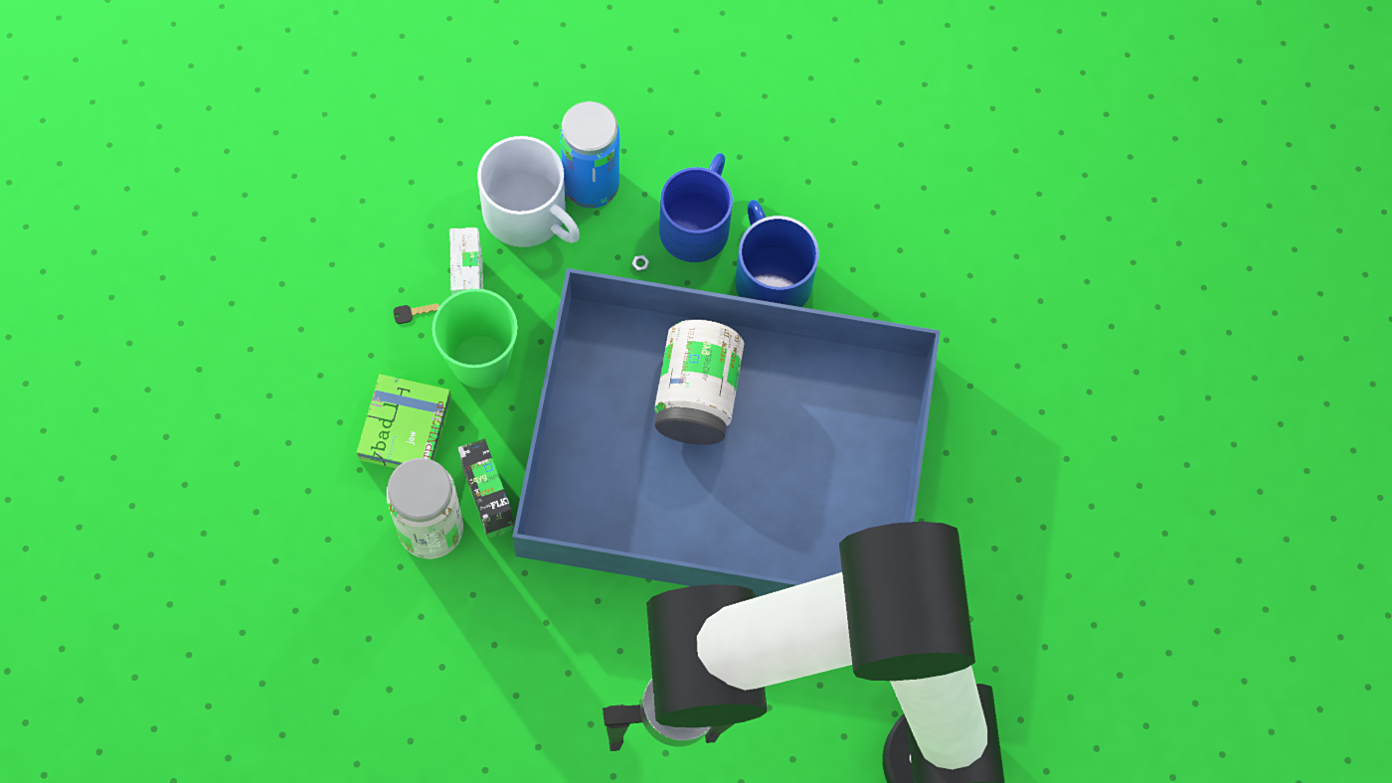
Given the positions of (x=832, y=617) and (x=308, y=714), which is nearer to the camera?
(x=832, y=617)

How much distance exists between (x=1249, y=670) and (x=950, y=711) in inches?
23.24

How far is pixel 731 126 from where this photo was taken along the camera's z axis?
2485mm

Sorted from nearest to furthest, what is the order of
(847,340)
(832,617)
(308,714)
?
(832,617)
(308,714)
(847,340)

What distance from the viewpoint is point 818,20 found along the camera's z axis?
253.5 centimetres

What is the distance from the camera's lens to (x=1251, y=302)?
2.435 metres

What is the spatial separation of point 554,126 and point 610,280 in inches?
9.30

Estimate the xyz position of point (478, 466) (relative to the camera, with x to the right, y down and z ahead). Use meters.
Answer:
(-0.222, 0.077, 2.261)

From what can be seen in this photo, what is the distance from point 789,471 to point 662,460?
0.445 feet

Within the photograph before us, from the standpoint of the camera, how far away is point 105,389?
2355 mm

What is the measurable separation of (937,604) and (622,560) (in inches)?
29.34

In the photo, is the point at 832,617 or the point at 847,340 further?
the point at 847,340

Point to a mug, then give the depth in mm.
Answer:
(524, 193), 2444 mm

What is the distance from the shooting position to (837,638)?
5.256ft

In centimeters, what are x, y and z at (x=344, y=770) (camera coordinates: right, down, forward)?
(-35.4, 38.2, 222.7)

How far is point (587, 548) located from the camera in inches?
88.03

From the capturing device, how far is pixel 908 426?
236.9 centimetres

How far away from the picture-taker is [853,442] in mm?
2360
